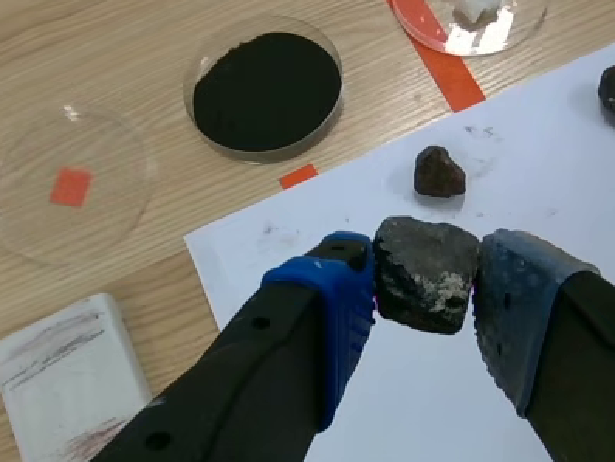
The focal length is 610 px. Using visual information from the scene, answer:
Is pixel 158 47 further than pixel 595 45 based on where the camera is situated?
Yes

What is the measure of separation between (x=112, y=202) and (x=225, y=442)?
27.8 centimetres

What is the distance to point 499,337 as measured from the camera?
0.427ft

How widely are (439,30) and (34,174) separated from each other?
240 millimetres

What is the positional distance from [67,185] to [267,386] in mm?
287

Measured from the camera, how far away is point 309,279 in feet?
0.38

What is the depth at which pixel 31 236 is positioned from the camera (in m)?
0.34

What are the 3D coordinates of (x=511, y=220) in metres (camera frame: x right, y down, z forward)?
(0.104, -0.005, 0.301)

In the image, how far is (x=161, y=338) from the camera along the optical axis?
30.7 centimetres

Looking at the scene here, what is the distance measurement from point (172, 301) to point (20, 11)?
0.22 metres

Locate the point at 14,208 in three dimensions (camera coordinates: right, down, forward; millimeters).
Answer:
(-157, -12, 348)

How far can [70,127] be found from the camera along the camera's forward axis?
36.3 centimetres

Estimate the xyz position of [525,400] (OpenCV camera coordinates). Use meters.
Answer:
(0.046, 0.036, 0.122)

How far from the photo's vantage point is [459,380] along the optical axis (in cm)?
27.5

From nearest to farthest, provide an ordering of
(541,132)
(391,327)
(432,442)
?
1. (432,442)
2. (391,327)
3. (541,132)

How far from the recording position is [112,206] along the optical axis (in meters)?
0.34

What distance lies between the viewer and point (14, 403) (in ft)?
0.96

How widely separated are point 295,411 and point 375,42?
286 mm

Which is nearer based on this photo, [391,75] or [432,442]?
[432,442]

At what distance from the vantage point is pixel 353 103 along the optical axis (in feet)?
1.12

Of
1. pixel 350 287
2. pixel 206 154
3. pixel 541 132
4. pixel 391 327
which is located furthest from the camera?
pixel 206 154

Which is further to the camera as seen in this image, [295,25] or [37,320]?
[295,25]

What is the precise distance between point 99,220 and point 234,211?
0.07 metres
